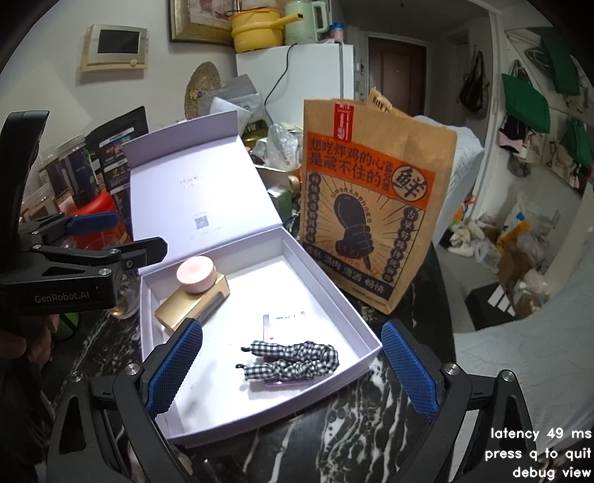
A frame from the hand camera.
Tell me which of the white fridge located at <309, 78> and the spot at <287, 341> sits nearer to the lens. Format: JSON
{"result": "spot at <287, 341>"}
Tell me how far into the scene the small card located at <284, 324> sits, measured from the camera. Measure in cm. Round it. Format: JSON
{"result_cm": 25}
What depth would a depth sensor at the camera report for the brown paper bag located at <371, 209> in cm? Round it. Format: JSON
{"result_cm": 22}
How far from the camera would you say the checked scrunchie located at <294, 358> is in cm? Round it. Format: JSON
{"result_cm": 20}
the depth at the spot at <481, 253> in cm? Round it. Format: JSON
{"result_cm": 130}
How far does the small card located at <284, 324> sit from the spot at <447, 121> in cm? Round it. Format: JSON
{"result_cm": 299}
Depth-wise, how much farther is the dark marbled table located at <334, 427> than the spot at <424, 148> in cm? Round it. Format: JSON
{"result_cm": 3}
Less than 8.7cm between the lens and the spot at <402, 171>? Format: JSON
{"result": false}
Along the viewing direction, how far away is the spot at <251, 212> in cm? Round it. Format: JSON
{"result_cm": 33}
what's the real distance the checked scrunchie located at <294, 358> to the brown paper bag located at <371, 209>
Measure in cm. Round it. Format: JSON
{"result_cm": 17}
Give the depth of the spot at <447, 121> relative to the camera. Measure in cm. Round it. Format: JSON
{"result_cm": 191}
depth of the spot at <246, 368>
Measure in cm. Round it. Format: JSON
{"result_cm": 20}
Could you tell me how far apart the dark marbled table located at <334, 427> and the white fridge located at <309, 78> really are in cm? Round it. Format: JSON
{"result_cm": 105}
